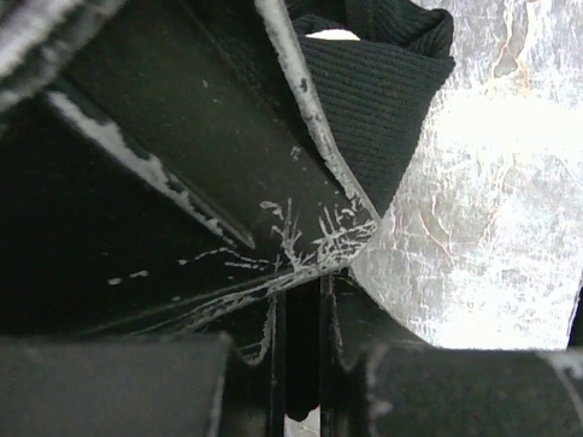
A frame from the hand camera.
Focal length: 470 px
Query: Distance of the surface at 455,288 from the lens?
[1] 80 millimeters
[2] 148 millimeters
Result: [2]
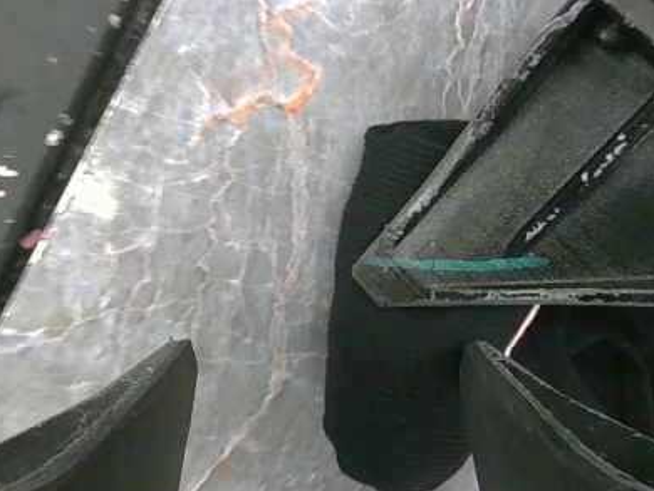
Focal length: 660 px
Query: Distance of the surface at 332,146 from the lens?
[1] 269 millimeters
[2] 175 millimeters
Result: [2]
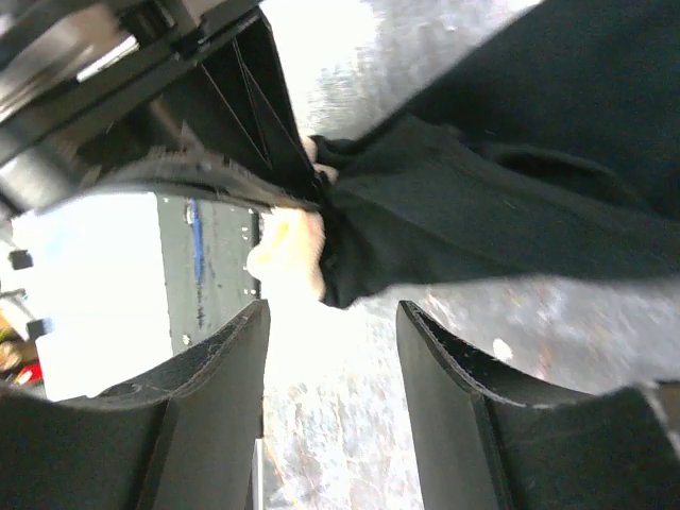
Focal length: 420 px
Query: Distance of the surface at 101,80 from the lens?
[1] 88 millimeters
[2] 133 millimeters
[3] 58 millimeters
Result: [1]
